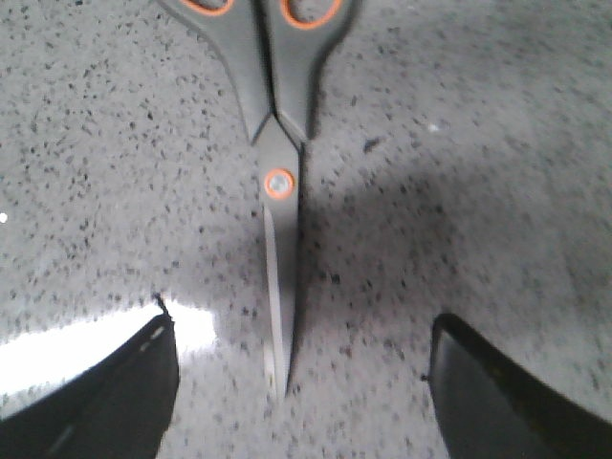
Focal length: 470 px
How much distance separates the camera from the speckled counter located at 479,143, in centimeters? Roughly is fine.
Somewhere near 18 centimeters.
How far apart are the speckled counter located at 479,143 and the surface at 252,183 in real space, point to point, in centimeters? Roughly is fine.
I'd say 9 centimeters.
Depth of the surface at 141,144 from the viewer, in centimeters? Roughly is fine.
Around 18 centimeters.
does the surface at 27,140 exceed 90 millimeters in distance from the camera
yes
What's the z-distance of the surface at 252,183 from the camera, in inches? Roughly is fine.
The surface at 252,183 sits about 7 inches away.
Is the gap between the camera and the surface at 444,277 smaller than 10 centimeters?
no
